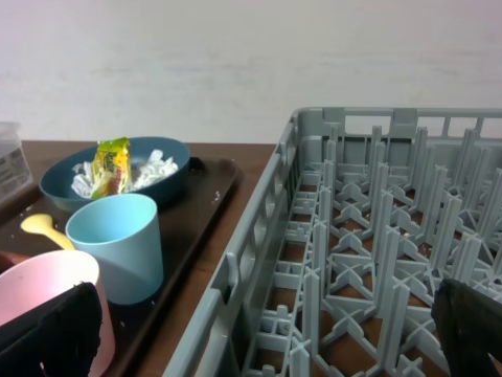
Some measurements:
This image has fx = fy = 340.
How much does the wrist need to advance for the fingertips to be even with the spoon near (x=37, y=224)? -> Something like 29.9 cm.
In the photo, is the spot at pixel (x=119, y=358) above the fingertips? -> No.
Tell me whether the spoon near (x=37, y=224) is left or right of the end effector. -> I'm going with left.
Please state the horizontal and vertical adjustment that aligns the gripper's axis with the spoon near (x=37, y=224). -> It's 28.9 cm to the left and 15.2 cm down in the gripper's frame.
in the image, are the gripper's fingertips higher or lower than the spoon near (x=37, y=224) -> The gripper's fingertips are lower in the image.
